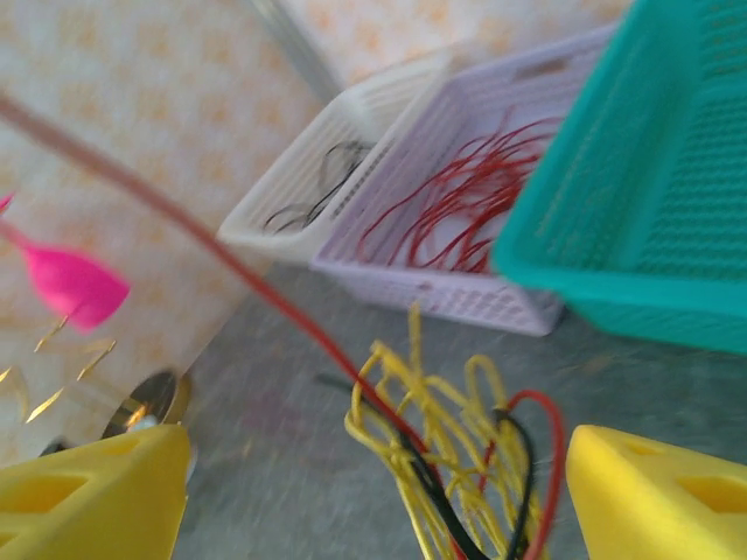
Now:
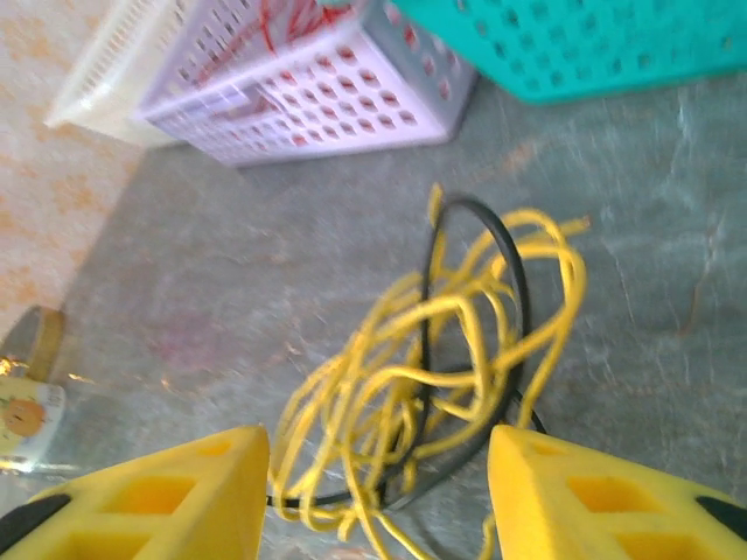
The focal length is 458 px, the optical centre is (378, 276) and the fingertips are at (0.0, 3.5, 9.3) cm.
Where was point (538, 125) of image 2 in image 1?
[609, 347]
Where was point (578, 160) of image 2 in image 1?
[635, 377]
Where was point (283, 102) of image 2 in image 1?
[440, 290]
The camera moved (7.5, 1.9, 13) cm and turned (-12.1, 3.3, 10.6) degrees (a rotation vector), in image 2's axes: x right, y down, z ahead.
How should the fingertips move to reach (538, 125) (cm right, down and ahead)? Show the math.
Match in image 1: (609, 347)
Lens distortion: small
Corrected for the turn = (609, 347) rotated by (12.1, -3.3, -10.6) degrees = (577, 210)
Shift in y = 210 - 125 = 85 px
Pixels from centre = 210 - 276 = -66 px
Depth = (focal length * move down - pixels from centre * move ahead) / shift = (458 * 1.9 - (-66) * 13) / 85 = (870.2 - (-858)) / 85 = 1728.2 / 85 = 20.3 cm
Right of the camera = (x - centre x) * depth / focal length = (538 - 378) * 20.3 / 458 = 7.1 cm
Down from the camera = (y - centre y) * depth / focal length = (125 - 276) * 20.3 / 458 = -6.7 cm
Offset = (right, down, depth) - fingertips = (7.1, -6.7, 20.3) - (0.0, 3.5, 9.3) = (7.1, -10.2, 11.0) cm
Between the fingers? no
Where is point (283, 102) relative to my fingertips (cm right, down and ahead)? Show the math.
Match in image 1: (440, 290)
Lens distortion: small
Corrected for the turn = (440, 290) rotated by (12.1, -3.3, -10.6) degrees = (407, 184)
Shift in x = 407 - 283 = 124 px
Pixels from centre = 407 - 378 = 29 px
Depth = (focal length * move right - pixels from centre * move ahead) / shift = (458 * 7.5 - 29 * 13) / 124 = (3435 - 377) / 124 = 3058 / 124 = 24.7 cm
Right of the camera = (x - centre x) * depth / focal length = (283 - 378) * 24.7 / 458 = -5.1 cm
Down from the camera = (y - centre y) * depth / focal length = (102 - 276) * 24.7 / 458 = -9.4 cm
Offset = (right, down, depth) - fingertips = (-5.1, -9.4, 24.7) - (0.0, 3.5, 9.3) = (-5.1, -12.9, 15.4) cm
Between the fingers? no
